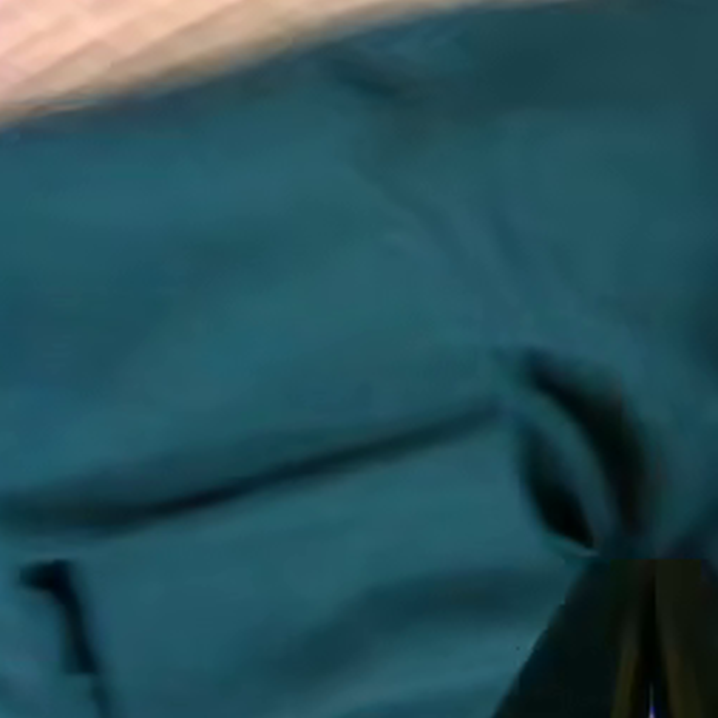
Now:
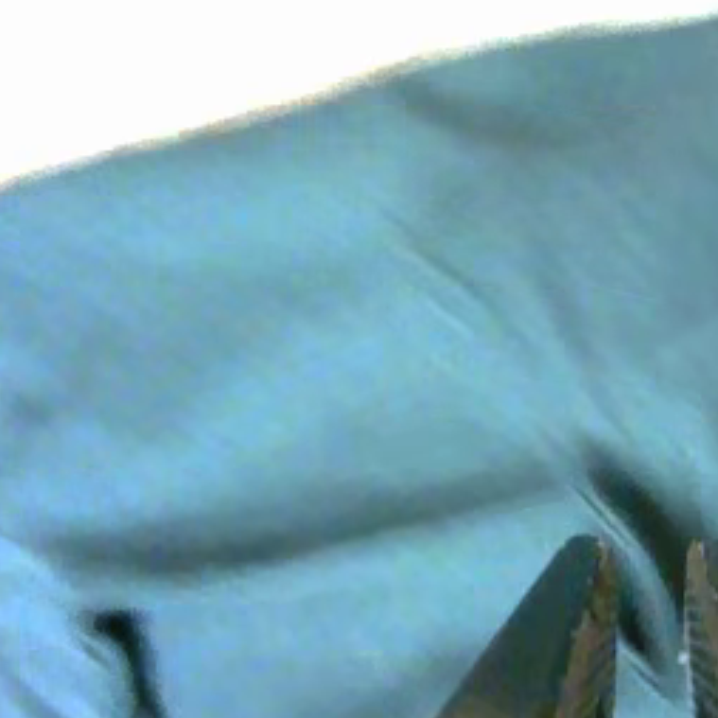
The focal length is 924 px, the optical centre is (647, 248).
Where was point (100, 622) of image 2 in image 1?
[31, 576]
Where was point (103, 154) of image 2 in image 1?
[21, 116]
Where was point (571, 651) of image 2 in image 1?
on the gripper
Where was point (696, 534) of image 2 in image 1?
[619, 455]
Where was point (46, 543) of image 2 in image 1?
out of view
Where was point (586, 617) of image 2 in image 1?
on the gripper
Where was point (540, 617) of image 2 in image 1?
on the gripper
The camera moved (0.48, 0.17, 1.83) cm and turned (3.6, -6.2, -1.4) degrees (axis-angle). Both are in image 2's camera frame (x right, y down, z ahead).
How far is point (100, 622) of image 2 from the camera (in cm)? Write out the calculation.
Same point in image 1: (31, 576)
Lens distortion: too large to triangulate
Depth by eye ≈ 27.3 cm
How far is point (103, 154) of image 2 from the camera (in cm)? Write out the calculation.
Same point in image 1: (21, 116)
Lens distortion: too large to triangulate
Depth by eye ≈ 22.6 cm
